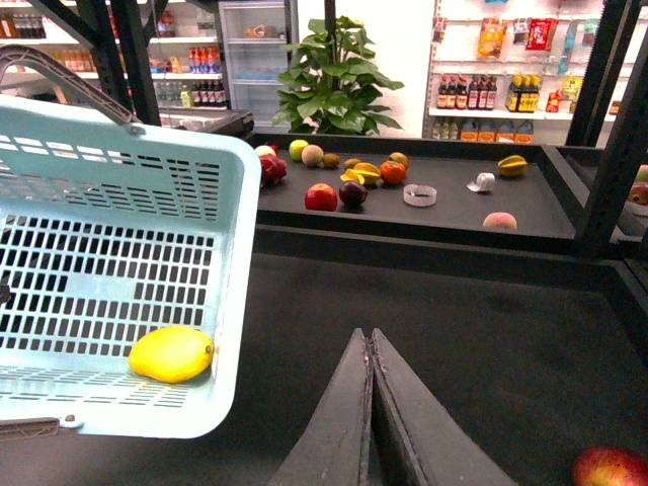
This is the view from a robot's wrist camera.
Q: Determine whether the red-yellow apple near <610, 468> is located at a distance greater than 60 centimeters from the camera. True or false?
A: false
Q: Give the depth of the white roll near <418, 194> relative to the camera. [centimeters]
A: 123.4
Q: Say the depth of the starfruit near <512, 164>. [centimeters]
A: 135.7
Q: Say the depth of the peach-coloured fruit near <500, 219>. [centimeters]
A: 102.1
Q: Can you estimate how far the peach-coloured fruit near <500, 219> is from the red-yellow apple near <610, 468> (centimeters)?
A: 67.3
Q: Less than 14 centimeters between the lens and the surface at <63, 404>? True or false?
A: false
